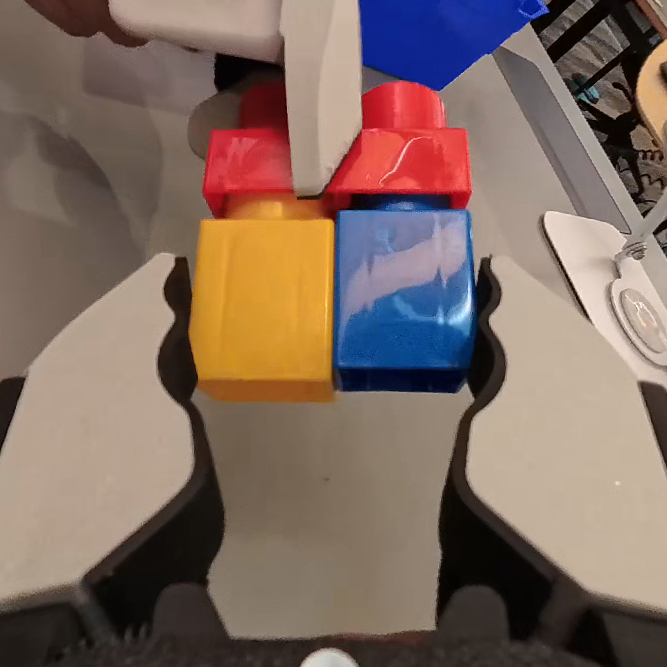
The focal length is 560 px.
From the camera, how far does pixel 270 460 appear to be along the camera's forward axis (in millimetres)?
226

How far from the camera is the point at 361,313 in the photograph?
118 mm

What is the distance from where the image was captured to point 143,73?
275 mm

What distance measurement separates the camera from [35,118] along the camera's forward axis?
22.7 centimetres

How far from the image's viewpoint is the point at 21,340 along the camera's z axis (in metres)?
0.189

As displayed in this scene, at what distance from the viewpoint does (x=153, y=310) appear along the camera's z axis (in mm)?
104

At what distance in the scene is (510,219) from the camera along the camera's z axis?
45.1 cm
